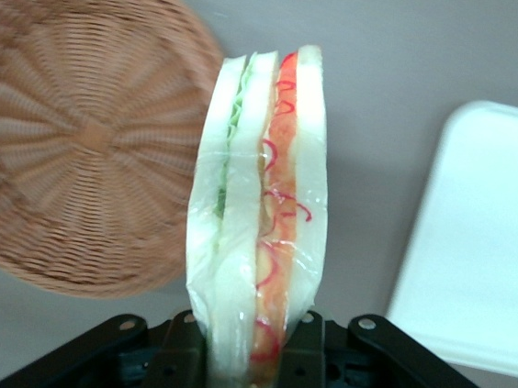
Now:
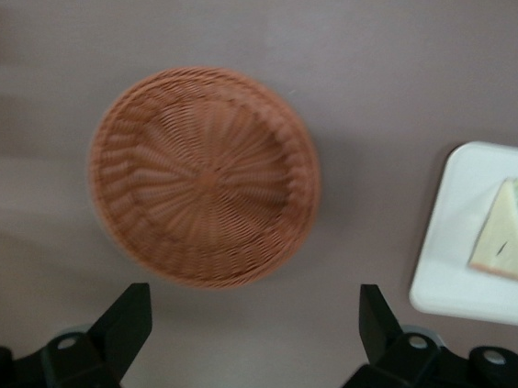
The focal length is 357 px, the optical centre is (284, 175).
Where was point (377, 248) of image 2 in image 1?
[335, 254]
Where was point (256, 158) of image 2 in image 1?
[162, 109]
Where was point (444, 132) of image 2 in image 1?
[437, 88]
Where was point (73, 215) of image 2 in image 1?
out of view
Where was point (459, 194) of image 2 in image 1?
[457, 183]
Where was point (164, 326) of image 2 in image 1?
[38, 345]
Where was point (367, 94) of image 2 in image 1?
[327, 23]
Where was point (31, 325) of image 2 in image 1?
out of view
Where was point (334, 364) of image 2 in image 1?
out of view
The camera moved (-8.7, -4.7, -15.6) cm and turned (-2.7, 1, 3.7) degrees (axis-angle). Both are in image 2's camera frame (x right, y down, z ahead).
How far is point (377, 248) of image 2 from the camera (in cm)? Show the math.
Match in image 1: (335, 254)
Lens distortion: small
Without the rotation = (335, 254) rotated by (2.7, -1, -3.7) degrees = (333, 233)
Disparity in x = 333 − 377 = -44 px
Pixels from centre = 333 − 284 = 49 px
Depth = (focal length × move right − pixels from centre × move ahead) / disparity = (357 × (-8.7) − 49 × (-15.6)) / (-44) = (-3105.9 − (-764.4)) / (-44) = -2341.5 / (-44) = 53.2 cm
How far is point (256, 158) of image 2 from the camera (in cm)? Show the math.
Match in image 1: (162, 109)
Lens distortion: small
Without the rotation = (162, 109) rotated by (2.7, -1, -3.7) degrees = (149, 99)
Disparity in x = 149 − 256 = -107 px
Pixels from centre = 149 − 284 = -135 px
Depth = (focal length × move right − pixels from centre × move ahead) / disparity = (357 × (-8.7) − (-135) × (-15.6)) / (-107) = (-3105.9 − 2106) / (-107) = -5211.9 / (-107) = 48.7 cm
